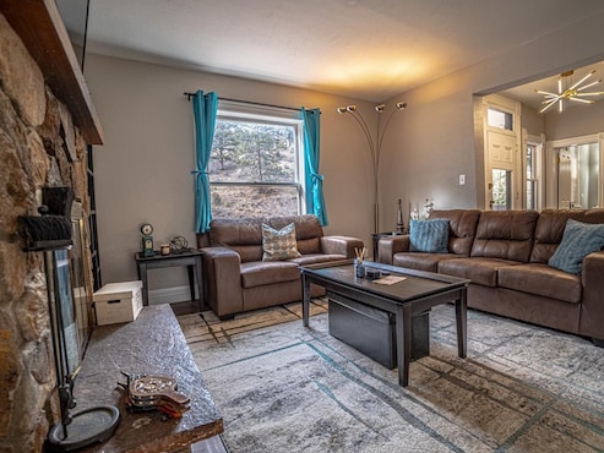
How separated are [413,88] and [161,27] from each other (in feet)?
10.6

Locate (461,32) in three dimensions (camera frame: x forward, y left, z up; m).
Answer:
(3.04, -1.53, 1.86)

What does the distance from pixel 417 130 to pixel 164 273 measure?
3.75 meters

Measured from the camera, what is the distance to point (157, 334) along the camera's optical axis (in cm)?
158

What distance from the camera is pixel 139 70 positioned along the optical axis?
11.6 ft

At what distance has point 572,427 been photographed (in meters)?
1.35

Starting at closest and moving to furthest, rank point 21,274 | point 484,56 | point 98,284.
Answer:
point 21,274 → point 98,284 → point 484,56

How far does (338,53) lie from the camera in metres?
3.42

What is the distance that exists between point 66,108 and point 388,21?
2588 mm

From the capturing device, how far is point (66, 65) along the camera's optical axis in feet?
3.50

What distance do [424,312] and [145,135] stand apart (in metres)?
3.25

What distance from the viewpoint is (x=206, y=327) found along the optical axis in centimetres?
284

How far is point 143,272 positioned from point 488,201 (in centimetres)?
402

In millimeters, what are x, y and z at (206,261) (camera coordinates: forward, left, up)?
(3265, 918, -341)

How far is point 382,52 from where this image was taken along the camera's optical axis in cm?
341

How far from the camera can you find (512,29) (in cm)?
300

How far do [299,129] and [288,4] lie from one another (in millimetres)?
1896

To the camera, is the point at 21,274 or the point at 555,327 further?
the point at 555,327

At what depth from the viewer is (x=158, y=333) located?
1.59 meters

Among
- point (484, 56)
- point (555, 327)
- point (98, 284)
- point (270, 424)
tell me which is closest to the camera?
point (270, 424)

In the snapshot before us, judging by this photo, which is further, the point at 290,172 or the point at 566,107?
the point at 566,107

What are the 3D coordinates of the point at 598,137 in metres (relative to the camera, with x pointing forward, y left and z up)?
(5.44, -5.25, 1.57)

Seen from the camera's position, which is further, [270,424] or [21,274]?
[270,424]
